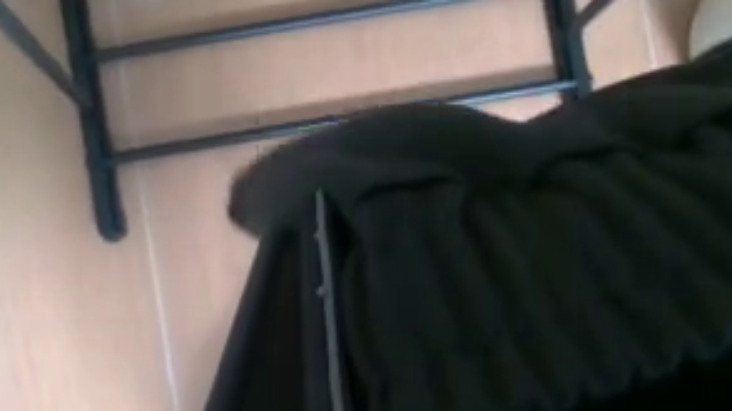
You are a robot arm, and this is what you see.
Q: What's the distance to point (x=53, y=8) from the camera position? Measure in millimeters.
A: It's 1251 millimeters away.
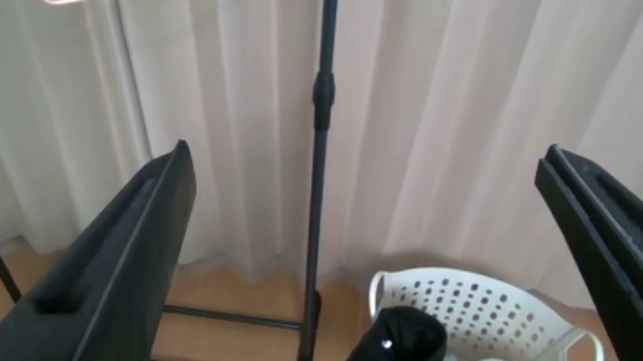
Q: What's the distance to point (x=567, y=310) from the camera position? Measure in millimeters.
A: It's 1439 millimeters away.
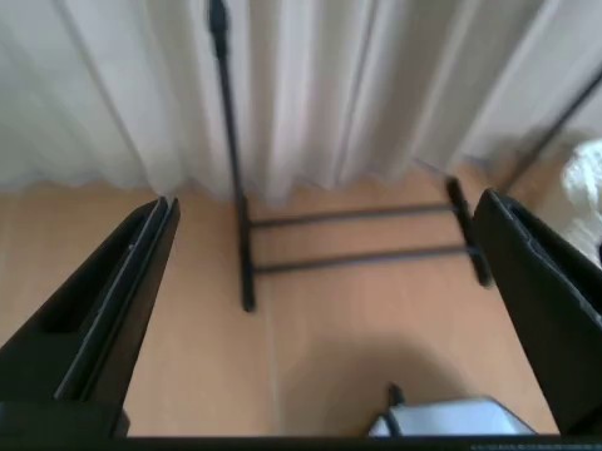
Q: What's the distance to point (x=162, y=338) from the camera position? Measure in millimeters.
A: It's 1176 millimeters away.
